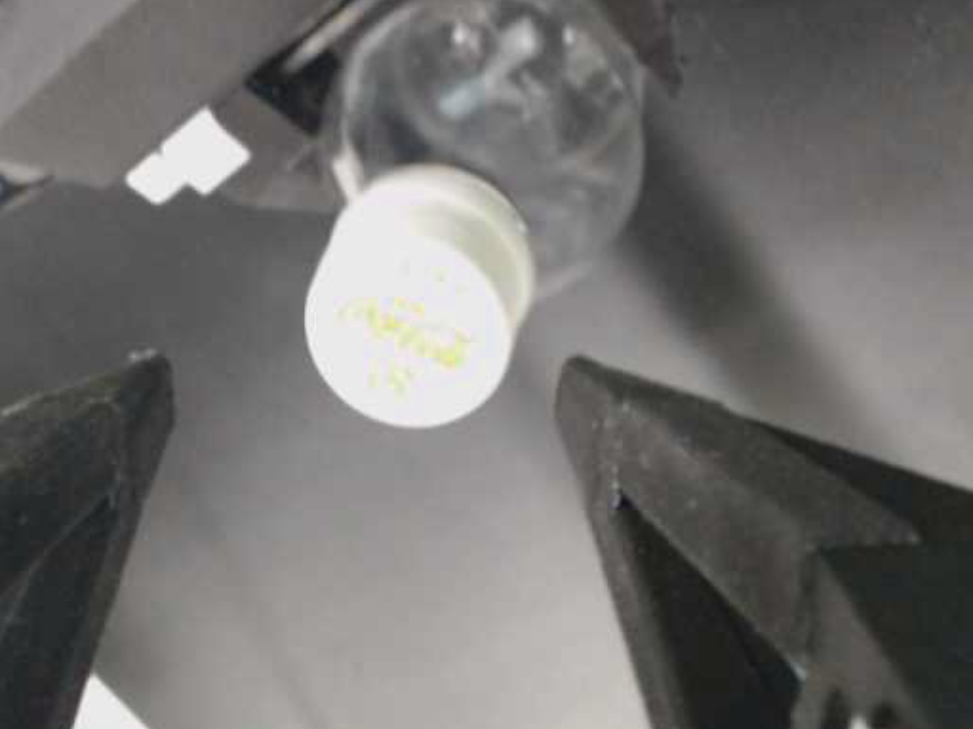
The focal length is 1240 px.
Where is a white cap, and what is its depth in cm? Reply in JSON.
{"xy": [421, 294], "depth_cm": 18.1}
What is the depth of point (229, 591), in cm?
47.6
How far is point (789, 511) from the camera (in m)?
0.097
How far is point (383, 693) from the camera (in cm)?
48.2
